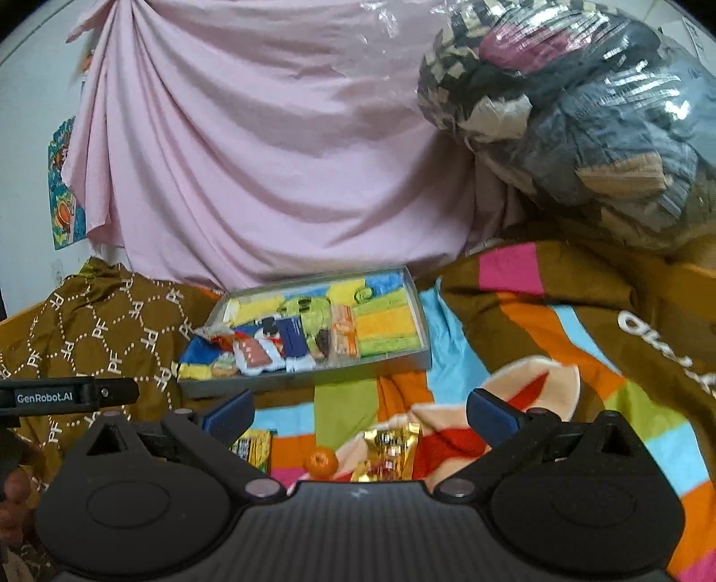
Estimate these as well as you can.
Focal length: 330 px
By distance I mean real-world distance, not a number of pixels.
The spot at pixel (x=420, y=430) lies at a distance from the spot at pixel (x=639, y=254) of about thirty-nine centimetres.
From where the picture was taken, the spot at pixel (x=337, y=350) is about forty-one centimetres away.
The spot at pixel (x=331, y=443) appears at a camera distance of thirty-six centimetres.
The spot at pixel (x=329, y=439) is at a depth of thirty-six centimetres.
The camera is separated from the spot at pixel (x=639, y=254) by thirty-four centimetres.
